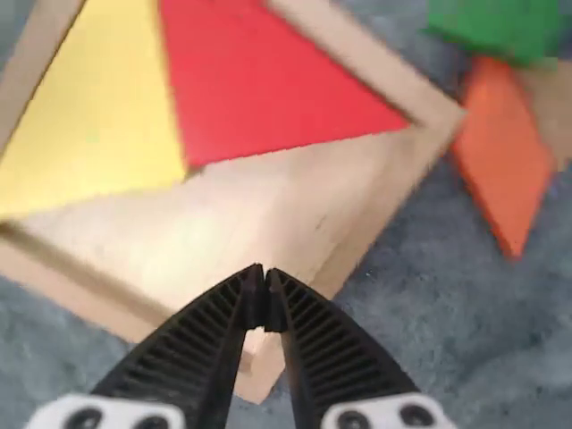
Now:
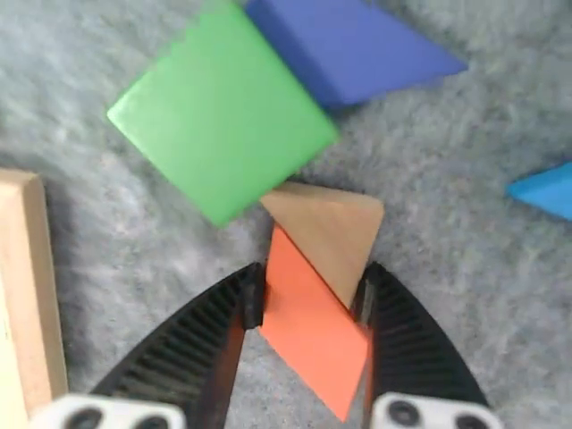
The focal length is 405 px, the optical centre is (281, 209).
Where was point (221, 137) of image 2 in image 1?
out of view
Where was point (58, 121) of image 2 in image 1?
out of view
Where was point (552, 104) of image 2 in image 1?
out of view
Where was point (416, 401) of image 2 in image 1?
on the gripper
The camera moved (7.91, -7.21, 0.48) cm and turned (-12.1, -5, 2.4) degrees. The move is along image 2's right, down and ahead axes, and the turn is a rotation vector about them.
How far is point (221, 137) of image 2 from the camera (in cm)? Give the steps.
Same point in image 1: out of view, so can't triangulate
Depth ≈ 8.3 cm
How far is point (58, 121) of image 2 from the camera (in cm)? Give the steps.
Same point in image 1: out of view, so can't triangulate
Depth ≈ 9.9 cm
